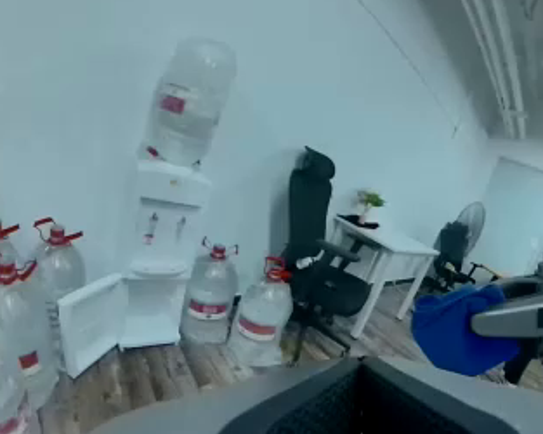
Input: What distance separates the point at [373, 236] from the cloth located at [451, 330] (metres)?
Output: About 1.69 m
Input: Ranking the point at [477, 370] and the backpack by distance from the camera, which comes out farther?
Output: Not in the image
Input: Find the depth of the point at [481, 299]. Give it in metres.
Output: About 0.17 m
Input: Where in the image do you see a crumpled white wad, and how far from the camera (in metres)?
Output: Not in this picture
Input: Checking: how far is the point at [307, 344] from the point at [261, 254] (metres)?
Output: About 0.65 m
